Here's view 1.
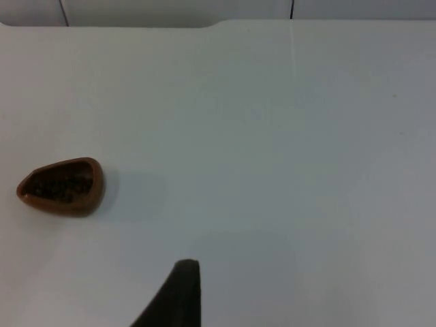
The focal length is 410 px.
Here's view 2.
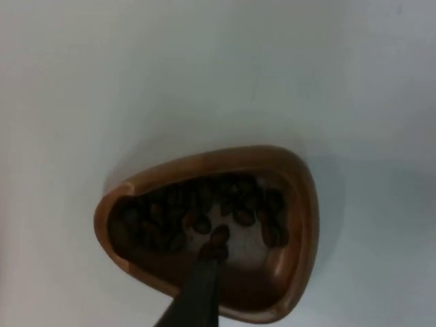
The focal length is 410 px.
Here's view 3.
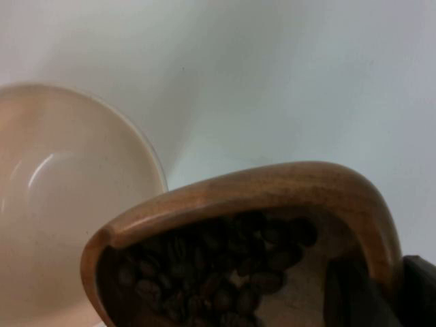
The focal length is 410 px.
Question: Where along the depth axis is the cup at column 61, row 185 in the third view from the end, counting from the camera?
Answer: 476 mm

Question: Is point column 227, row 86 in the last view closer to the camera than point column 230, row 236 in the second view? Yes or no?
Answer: no

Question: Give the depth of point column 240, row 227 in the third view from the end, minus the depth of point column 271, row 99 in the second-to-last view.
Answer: 257 mm

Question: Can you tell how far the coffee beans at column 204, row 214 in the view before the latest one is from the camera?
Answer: 188 mm

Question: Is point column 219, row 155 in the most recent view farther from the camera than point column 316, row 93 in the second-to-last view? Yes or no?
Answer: yes

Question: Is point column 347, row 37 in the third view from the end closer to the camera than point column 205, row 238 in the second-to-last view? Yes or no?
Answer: no

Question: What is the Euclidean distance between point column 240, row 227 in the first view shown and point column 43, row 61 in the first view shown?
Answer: 432 mm

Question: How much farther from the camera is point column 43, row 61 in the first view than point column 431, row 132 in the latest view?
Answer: 136 mm

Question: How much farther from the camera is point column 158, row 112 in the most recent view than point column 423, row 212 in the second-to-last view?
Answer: 344 mm

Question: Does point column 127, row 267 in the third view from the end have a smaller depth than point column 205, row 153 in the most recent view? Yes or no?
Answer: yes

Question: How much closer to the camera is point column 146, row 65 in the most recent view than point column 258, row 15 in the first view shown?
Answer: 192 mm

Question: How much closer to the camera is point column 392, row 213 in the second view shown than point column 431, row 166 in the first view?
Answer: 307 mm

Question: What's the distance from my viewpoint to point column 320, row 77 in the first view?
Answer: 614 mm

